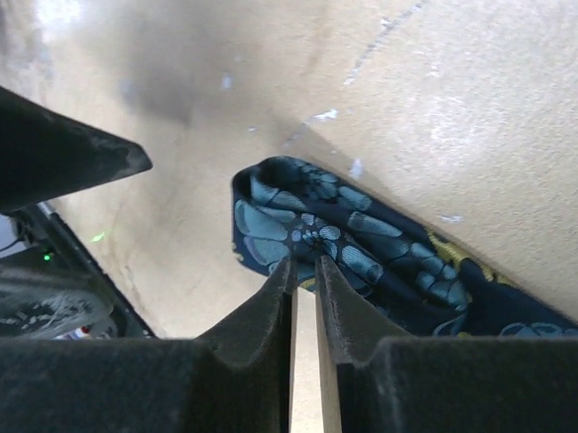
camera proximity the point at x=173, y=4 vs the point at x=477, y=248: point at x=477, y=248
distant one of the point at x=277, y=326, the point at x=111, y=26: point at x=111, y=26
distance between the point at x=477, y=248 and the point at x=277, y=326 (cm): 7.5
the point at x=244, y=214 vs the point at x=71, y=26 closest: point at x=244, y=214
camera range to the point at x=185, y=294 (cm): 27.6
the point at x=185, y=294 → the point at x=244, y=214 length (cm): 14.1
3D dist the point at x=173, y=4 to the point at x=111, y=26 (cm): 5.9
